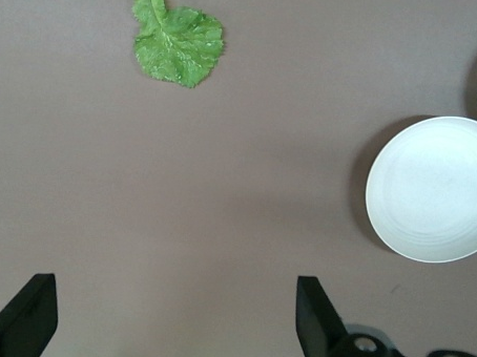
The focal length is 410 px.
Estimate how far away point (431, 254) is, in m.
0.621
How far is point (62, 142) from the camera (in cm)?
63.2
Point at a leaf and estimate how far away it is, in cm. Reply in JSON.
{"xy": [179, 45], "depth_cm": 59.7}
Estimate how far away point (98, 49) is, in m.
0.607
